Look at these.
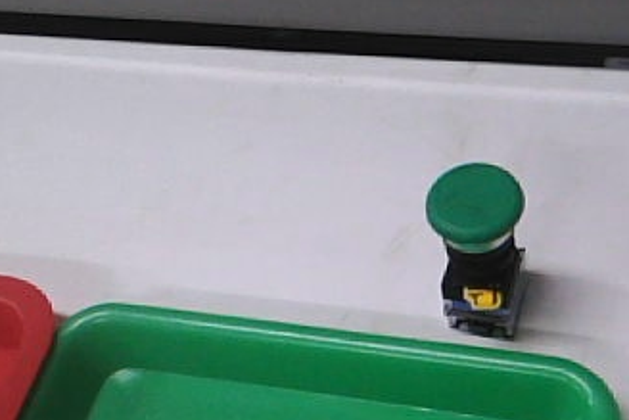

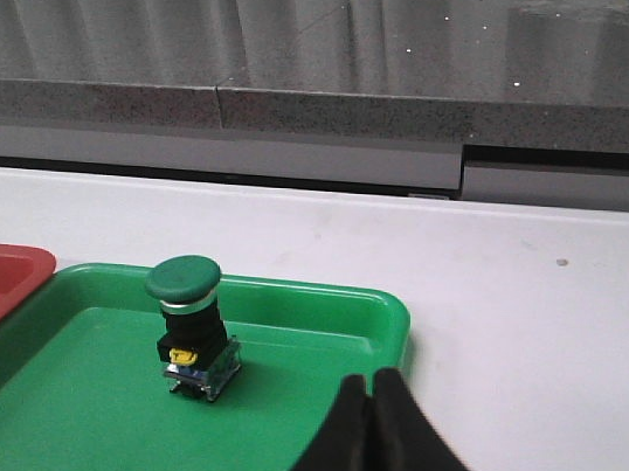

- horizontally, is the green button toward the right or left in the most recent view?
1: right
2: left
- 2
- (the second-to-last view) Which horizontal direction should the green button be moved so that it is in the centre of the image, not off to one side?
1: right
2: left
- 2
